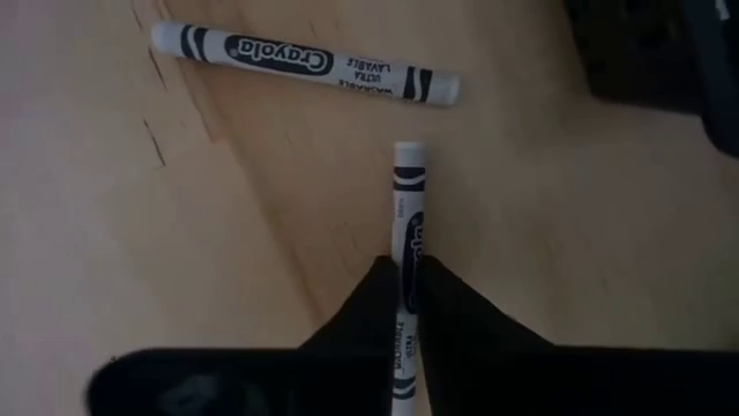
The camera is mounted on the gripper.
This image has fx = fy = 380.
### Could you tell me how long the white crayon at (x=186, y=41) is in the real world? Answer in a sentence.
Physically, the white crayon at (x=186, y=41) is about 77 millimeters in length.

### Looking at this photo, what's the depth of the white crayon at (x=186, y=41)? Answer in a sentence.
From where the picture was taken, the white crayon at (x=186, y=41) is about 89 millimeters away.

